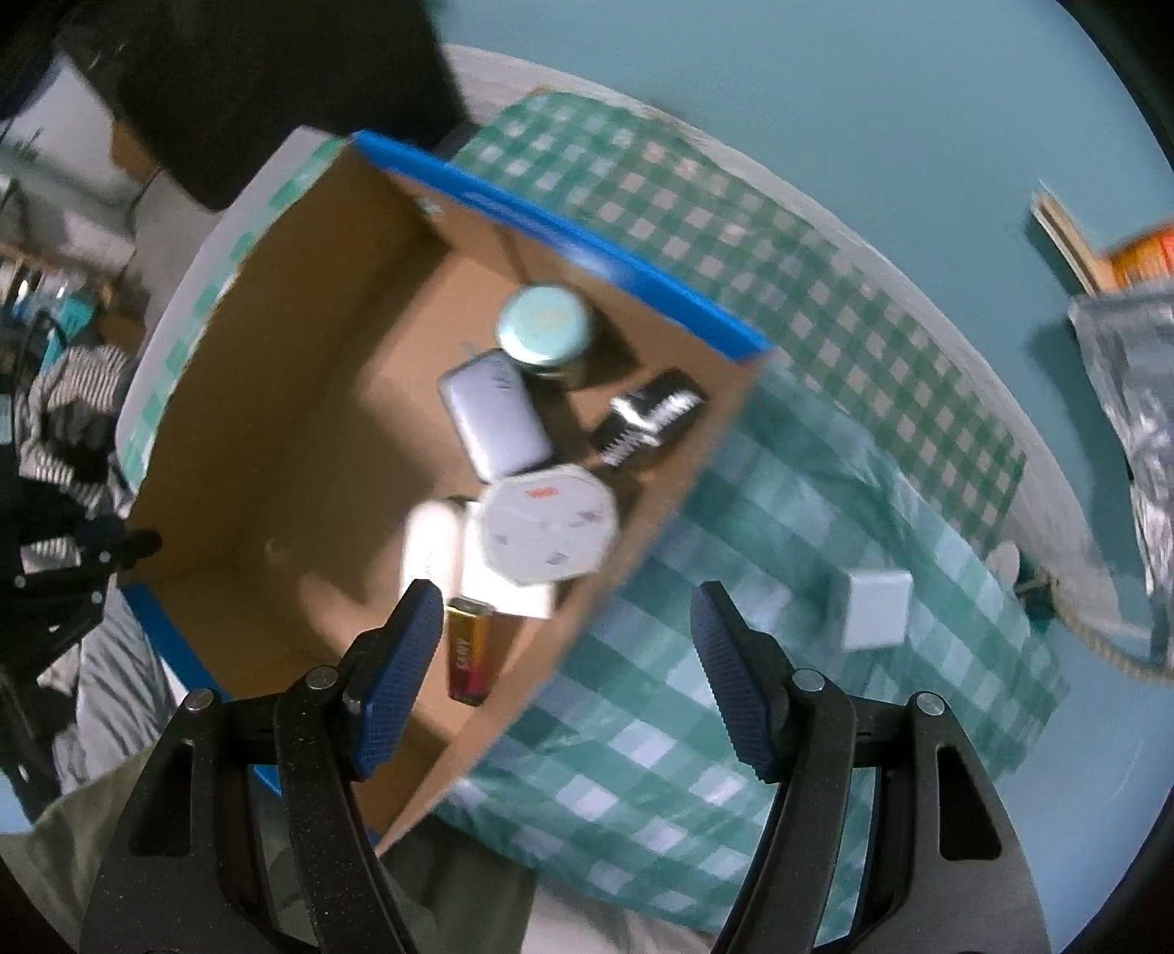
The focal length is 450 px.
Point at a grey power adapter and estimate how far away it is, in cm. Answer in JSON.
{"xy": [496, 415], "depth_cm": 22.5}
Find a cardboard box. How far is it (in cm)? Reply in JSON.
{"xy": [279, 412], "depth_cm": 25.4}
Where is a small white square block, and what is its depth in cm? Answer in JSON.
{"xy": [874, 610], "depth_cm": 21.5}
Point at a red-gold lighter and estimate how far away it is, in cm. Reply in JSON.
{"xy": [468, 650], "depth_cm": 23.8}
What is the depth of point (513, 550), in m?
0.203
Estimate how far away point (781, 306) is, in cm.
55.9
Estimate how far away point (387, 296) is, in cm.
27.2
